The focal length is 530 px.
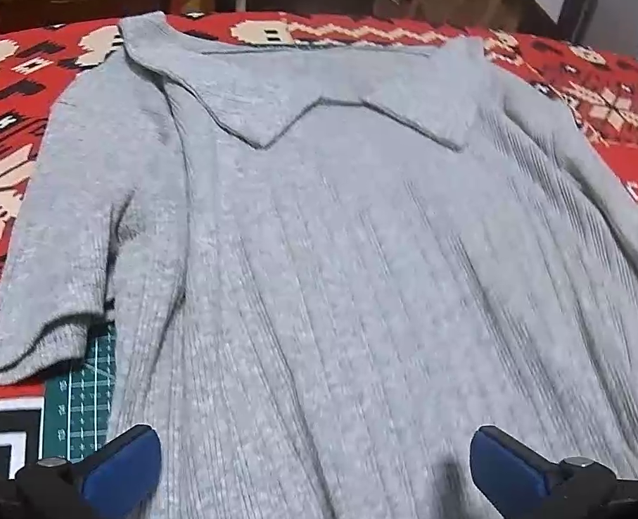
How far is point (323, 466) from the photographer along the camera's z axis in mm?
165

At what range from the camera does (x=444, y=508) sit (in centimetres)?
15.9

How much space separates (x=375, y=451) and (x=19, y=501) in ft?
0.40

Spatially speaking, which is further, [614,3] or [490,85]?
[614,3]

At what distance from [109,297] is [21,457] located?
74mm

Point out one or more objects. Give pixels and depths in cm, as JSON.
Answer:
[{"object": "grey ribbed short-sleeved shirt", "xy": [353, 255], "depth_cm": 23.7}, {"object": "green cutting mat", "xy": [82, 389], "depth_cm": 17.6}]

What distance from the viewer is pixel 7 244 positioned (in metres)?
0.22

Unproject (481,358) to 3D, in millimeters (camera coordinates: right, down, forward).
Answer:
(67, 40, 205)

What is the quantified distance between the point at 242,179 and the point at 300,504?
16.6 cm

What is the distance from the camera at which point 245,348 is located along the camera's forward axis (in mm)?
195

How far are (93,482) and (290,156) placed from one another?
0.703 feet

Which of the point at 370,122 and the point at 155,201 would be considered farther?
the point at 370,122

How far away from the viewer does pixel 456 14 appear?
4.201 ft

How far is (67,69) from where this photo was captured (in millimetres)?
353

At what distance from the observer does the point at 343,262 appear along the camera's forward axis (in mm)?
234

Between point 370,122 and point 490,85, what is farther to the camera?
point 490,85

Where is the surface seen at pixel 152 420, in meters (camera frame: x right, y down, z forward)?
(-0.058, 0.055, 0.169)

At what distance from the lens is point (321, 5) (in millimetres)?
1502
